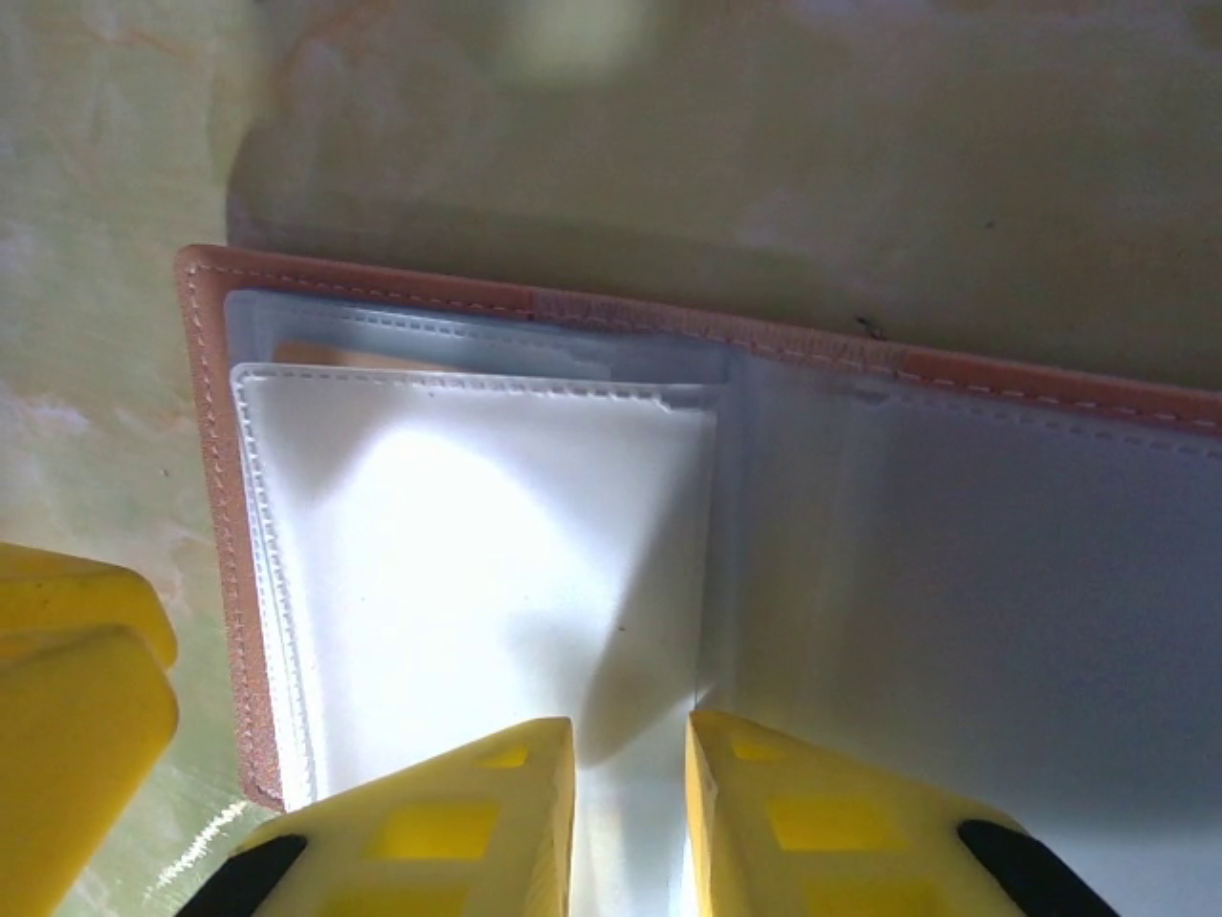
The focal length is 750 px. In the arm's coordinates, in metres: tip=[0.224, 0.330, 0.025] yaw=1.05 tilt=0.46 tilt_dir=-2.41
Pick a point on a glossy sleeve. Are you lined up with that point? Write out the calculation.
Glossy sleeve: pixel (480, 554)
Spot straight below the gripper: (647, 726)
Offset right in the image ≈ -0.022 m
Offset up in the image ≈ 0.022 m
Image right, in the arm's axes = (cos(yaw), sin(yaw)) = (cos(1.05), sin(1.05)) = (0.498, 0.867)
Image up, in the arm's axes = (-sin(yaw), cos(yaw)) = (-0.867, 0.498)
Move = offset right × image right + offset up × image up = -0.022 × (0.498, 0.867) + 0.022 × (-0.867, 0.498) = (-0.030, -0.008) m
Goal = tip + move = (0.224, 0.330) + (-0.030, -0.008) = (0.194, 0.322) m
Length of the move = √((-0.030)² + (-0.008)²) = 0.031 m
Lined up (within 0.02 m)? 0.031 ≥ 0.02, so no
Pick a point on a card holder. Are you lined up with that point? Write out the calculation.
Card holder: pixel (955, 575)
Spot straight below the gripper: (647, 726)
Offset right in the image ≈ 0.035 m
Offset up in the image ≈ 0.026 m
Image right, in the arm's axes = (cos(yaw), sin(yaw)) = (cos(1.05), sin(1.05)) = (0.498, 0.867)
Image up, in the arm's axes = (-sin(yaw), cos(yaw)) = (-0.867, 0.498)
Move = offset right × image right + offset up × image up = 0.035 × (0.498, 0.867) + 0.026 × (-0.867, 0.498) = (-0.005, 0.043) m
Goal = tip + move = (0.224, 0.330) + (-0.005, 0.043) = (0.219, 0.373) m
Length of the move = √((-0.005)² + 0.043²) = 0.043 m
Lined up (within 0.02 m)? 0.043 ≥ 0.02, so no
